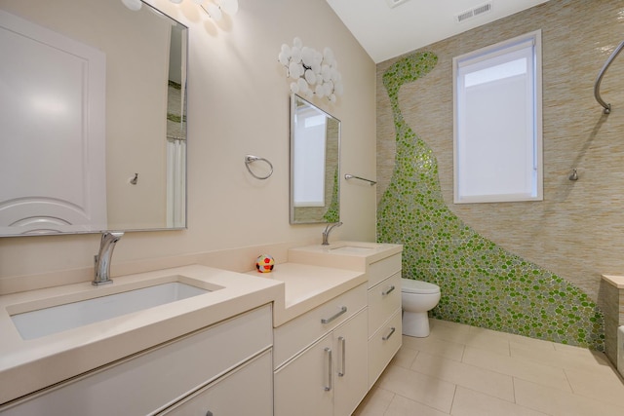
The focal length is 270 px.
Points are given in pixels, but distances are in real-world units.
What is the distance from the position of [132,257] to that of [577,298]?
2.89 m

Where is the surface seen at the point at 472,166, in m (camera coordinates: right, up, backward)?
(1.47, 0.38, -2.46)

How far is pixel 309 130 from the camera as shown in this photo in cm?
188

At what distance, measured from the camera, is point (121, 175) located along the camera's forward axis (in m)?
0.97

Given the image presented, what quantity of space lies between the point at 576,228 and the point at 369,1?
2.34m

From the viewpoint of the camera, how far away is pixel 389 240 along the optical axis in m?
2.82

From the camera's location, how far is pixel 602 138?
1.92 m

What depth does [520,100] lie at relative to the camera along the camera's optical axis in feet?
7.41

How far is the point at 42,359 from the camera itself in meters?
0.42

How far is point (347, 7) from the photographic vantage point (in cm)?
218

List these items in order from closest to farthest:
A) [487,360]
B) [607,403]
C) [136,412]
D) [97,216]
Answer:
[136,412] → [97,216] → [607,403] → [487,360]

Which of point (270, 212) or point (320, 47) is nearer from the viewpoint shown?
point (270, 212)

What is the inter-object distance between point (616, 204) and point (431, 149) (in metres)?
1.32

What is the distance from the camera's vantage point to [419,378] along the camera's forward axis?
1.70 meters

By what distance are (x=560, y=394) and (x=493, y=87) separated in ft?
7.55

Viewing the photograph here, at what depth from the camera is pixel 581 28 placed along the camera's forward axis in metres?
2.00

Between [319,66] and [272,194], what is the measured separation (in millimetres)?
1005

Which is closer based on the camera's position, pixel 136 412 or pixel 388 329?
pixel 136 412

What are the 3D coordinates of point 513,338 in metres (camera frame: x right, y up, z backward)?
(1.64, -1.06, -2.19)

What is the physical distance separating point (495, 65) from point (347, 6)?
1.40 metres

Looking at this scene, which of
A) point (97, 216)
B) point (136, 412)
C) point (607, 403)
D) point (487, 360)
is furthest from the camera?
point (487, 360)

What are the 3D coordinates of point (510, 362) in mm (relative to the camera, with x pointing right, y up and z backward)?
(1375, -1075, -1862)

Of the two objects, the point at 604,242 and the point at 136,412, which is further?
the point at 604,242
